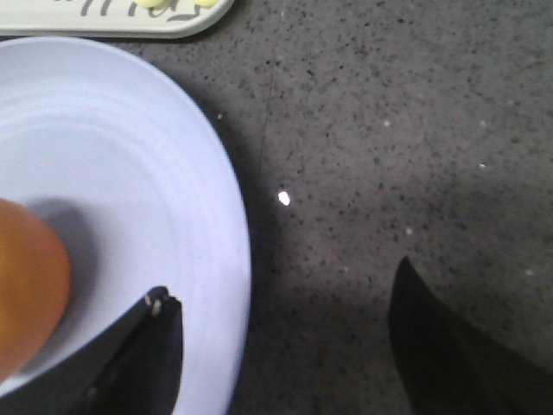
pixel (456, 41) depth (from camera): 7.8 in
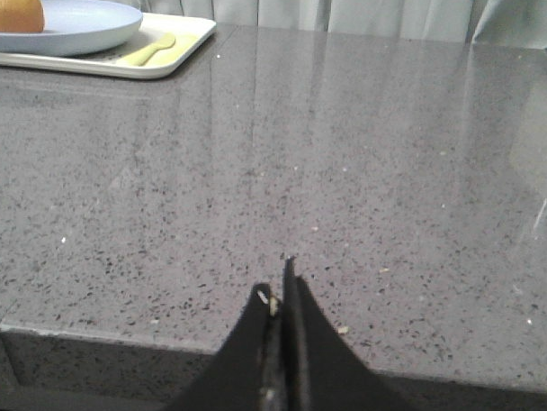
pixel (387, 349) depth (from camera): 7.2 in
